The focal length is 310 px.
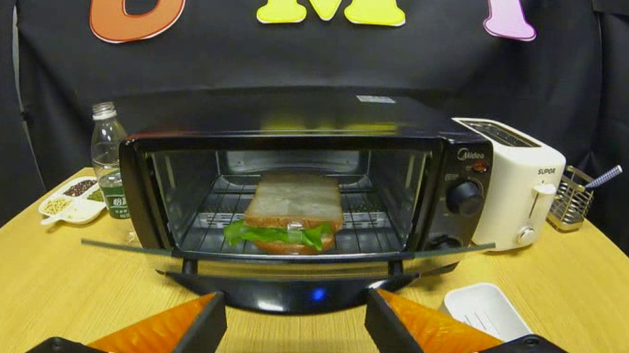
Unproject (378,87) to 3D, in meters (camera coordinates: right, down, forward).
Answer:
(0.147, -0.229, 0.646)

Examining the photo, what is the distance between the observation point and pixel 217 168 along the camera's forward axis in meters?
0.460

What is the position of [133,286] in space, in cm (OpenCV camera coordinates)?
(-21.9, 15.4, 29.5)

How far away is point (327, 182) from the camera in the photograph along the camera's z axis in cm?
36.3

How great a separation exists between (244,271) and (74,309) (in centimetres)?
22.9

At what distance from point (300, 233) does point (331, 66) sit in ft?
1.605

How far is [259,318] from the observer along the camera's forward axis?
10.82 inches

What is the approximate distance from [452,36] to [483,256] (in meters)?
0.555

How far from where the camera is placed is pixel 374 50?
0.614m

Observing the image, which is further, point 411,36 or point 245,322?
point 411,36

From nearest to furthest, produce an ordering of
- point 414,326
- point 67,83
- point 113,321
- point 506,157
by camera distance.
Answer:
point 414,326, point 113,321, point 506,157, point 67,83

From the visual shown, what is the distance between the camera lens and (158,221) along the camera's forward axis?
27.3cm

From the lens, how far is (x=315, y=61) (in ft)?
2.063

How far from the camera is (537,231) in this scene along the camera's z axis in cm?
33.4

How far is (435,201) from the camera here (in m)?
0.256

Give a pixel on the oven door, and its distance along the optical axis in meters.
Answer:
[286,255], 0.289 meters

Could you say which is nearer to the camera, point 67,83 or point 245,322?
point 245,322

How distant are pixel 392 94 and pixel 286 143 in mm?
499
